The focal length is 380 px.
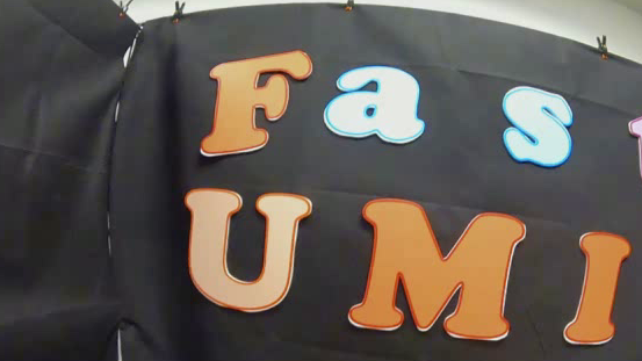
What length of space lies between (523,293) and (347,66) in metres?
0.741

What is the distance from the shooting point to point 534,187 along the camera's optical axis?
0.763m

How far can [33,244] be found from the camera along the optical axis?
1.985 ft

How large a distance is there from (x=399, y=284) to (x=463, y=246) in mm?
168

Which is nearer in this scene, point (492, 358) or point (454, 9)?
point (492, 358)

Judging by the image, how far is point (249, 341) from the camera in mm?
774

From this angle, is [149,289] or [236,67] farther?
[236,67]

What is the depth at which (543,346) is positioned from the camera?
2.165ft

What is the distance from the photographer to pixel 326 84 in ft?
2.945

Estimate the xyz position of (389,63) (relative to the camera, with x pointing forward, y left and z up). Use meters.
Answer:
(0.898, -0.166, 0.347)

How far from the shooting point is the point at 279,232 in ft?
2.648

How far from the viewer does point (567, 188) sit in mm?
753

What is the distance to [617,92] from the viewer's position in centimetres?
81.0

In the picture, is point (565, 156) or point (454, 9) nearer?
point (565, 156)

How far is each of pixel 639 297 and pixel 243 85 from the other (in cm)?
119.7

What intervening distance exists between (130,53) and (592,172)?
4.426 feet

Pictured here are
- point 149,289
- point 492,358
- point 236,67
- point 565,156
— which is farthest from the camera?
point 236,67

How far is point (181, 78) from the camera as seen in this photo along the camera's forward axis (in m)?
0.963

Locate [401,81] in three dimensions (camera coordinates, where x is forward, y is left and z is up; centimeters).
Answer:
(87.7, -19.0, 28.4)

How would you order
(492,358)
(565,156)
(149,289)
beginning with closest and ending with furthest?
1. (492,358)
2. (565,156)
3. (149,289)

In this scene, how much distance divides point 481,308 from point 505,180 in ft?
1.091

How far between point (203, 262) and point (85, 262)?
30.9cm

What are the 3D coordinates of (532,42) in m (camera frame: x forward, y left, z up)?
(0.875, -0.575, 0.488)
